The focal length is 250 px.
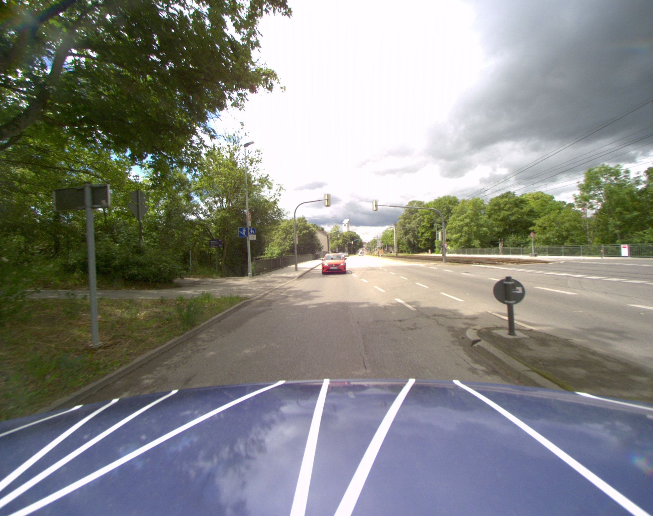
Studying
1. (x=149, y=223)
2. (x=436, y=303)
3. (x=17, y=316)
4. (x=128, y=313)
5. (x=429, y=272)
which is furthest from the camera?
(x=429, y=272)

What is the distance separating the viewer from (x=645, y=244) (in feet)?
75.9

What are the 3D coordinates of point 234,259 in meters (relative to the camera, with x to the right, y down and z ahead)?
(-6.94, 0.13, 18.99)

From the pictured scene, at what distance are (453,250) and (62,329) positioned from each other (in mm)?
64762

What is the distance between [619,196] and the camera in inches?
948

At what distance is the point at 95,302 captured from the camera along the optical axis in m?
6.92

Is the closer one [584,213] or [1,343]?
[1,343]

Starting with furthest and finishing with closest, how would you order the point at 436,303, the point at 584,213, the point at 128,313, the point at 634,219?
the point at 584,213 > the point at 634,219 > the point at 436,303 > the point at 128,313

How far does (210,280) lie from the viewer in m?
15.0

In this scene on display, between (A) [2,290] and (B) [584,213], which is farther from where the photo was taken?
(B) [584,213]

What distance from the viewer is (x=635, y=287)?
954 centimetres

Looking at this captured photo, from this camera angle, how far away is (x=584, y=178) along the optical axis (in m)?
26.9

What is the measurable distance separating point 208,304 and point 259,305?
1.56 m

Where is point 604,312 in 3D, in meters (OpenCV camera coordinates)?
(7.39, 1.44, 6.73)

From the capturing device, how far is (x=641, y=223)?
2799cm

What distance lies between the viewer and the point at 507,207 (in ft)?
183

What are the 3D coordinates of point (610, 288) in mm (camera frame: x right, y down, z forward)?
(10954, 1157, 9755)

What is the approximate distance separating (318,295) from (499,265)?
22382mm

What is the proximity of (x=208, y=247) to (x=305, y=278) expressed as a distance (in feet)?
27.8

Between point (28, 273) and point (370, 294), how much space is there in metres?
9.50

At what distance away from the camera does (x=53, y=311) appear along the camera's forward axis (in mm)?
4952

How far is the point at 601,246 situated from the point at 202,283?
127 feet

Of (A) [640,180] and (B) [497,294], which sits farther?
(A) [640,180]
